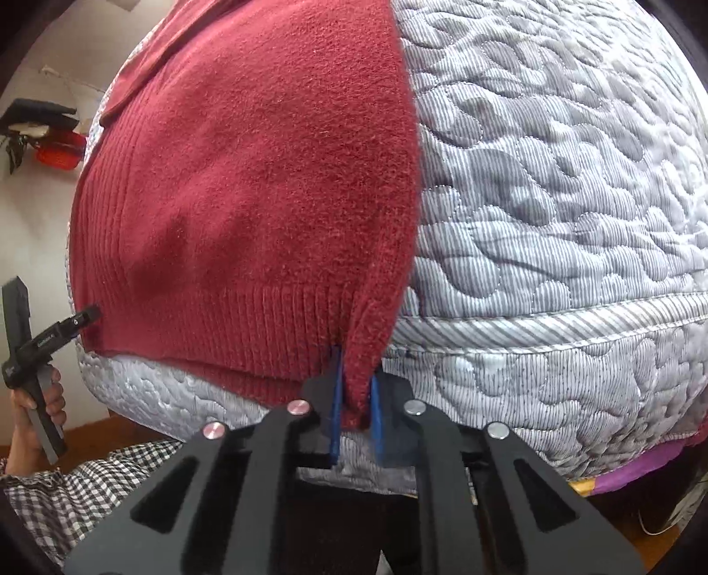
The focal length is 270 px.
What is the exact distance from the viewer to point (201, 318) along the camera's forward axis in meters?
0.14

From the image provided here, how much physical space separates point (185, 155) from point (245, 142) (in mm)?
54

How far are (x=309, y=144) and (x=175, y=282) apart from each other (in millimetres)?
118

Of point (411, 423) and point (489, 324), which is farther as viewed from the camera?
point (489, 324)

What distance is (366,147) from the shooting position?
10.4 centimetres

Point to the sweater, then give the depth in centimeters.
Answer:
(248, 176), 12.2 centimeters

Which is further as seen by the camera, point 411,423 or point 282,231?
point 282,231

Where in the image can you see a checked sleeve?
(66, 477)

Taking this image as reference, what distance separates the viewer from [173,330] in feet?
0.51

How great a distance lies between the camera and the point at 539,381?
10.1 cm

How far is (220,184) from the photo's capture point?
0.13 m

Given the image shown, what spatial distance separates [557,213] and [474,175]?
0.140ft

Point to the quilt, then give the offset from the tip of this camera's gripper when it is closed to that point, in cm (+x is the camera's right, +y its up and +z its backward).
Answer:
(552,176), offset (8.7, 8.7, 4.0)

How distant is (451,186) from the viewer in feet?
0.35

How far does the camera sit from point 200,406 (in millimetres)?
179

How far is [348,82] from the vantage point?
0.10m

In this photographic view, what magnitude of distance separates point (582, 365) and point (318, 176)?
15.2 centimetres

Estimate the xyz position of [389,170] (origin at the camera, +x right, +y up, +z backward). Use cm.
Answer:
(1.4, 4.9, -10.3)

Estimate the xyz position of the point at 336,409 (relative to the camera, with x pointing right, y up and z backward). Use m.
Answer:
(-0.006, -0.039, -0.084)
